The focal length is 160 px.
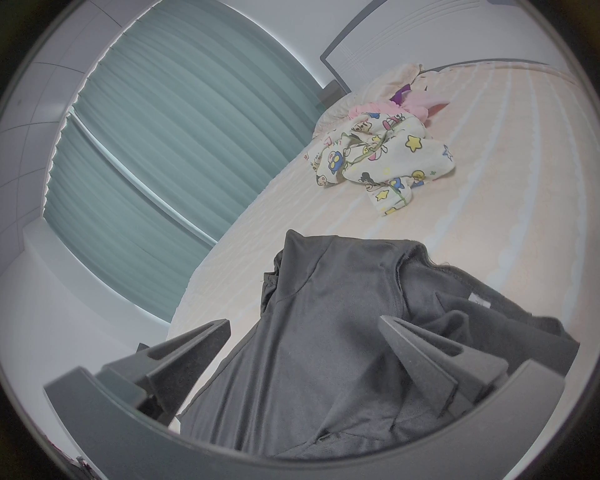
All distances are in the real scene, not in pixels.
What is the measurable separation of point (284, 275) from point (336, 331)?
4.77 inches

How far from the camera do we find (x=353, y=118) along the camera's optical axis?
11.84 inches

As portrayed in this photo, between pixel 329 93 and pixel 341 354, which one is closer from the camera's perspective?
pixel 341 354

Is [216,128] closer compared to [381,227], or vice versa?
[381,227]

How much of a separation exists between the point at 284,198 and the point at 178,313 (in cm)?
96.5

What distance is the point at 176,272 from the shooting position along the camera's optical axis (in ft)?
5.055

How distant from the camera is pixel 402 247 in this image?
13.6 cm

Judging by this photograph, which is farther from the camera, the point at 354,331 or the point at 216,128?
the point at 216,128

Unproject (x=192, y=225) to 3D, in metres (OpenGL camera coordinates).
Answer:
(-1.027, 0.143, -1.378)

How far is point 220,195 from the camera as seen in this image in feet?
4.453

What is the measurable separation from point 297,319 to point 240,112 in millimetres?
1556

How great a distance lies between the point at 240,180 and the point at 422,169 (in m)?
1.442

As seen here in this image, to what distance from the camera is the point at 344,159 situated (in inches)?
12.64

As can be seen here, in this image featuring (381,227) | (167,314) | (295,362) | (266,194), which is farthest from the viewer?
(167,314)

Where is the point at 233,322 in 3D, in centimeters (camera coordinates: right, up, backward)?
(-14.6, -18.1, -32.2)

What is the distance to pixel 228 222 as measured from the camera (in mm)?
1488

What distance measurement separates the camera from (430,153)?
0.157 meters

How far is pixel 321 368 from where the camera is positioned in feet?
0.471

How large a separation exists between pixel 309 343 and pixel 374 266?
0.388 feet

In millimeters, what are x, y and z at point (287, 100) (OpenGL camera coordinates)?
(-105, 1238, -1154)

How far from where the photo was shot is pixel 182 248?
1.452m

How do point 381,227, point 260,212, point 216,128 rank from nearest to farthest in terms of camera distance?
1. point 381,227
2. point 260,212
3. point 216,128

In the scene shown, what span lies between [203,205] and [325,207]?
1.399 m
